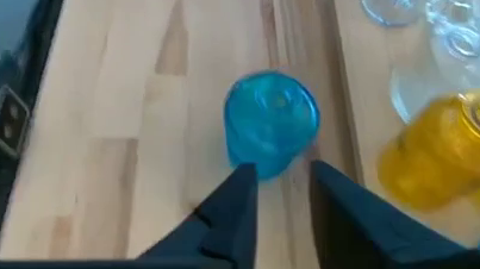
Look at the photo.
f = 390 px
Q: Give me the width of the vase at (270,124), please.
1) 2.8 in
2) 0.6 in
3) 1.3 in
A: 1) 2.8 in
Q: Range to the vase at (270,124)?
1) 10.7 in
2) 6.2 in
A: 1) 10.7 in
